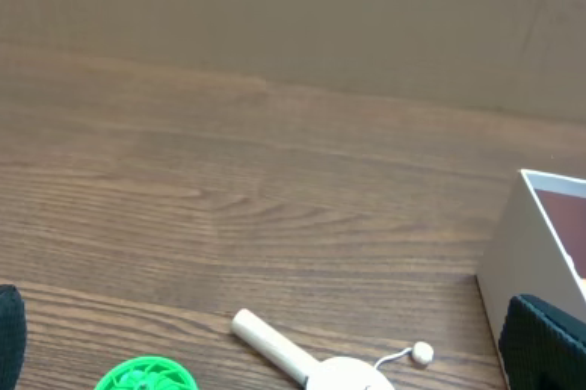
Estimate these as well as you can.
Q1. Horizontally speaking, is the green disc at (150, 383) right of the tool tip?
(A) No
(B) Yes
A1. A

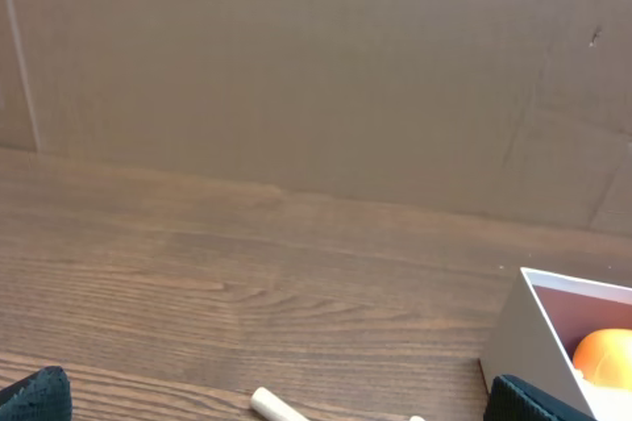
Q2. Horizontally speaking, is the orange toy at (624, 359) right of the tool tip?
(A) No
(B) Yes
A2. B

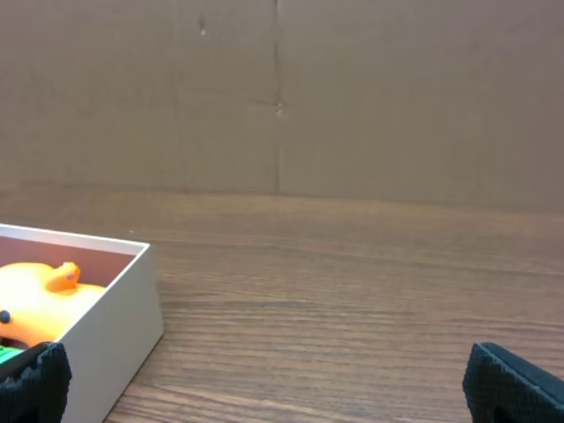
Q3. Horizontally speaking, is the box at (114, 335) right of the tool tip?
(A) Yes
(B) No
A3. B

